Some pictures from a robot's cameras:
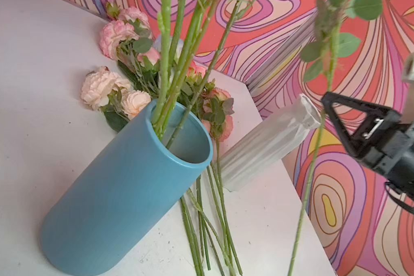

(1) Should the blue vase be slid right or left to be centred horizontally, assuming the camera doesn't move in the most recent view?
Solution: right
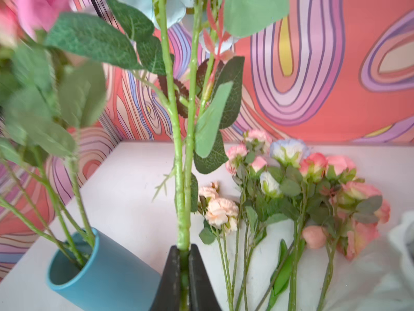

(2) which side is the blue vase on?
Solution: left
